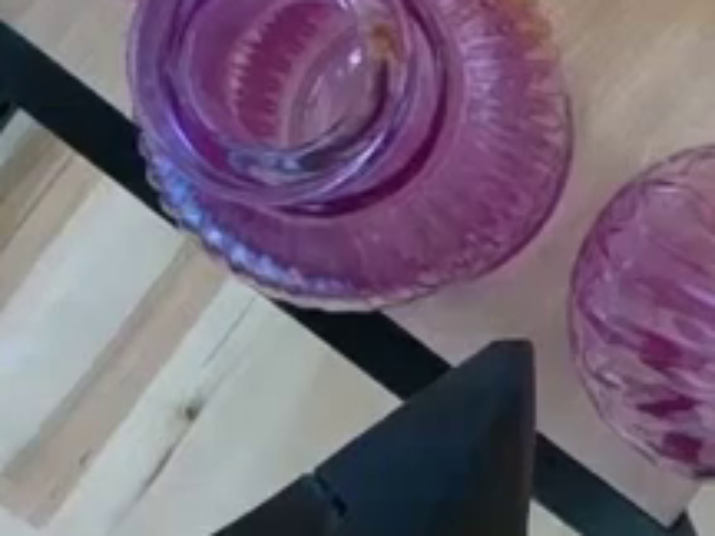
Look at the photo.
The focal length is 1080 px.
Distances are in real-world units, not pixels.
The segment joining the spot at [306, 504] and the spot at [28, 147] has a length of 36 cm.
The spot at [488, 378] sits 9 cm from the camera.
For the spot at [163, 104] versus the spot at [647, 41], closer to the camera is the spot at [163, 104].
The distance from the camera to the spot at [306, 504] is 7 cm.
The distance separating the spot at [647, 41] and the spot at [163, 104] is roughly 14 cm.
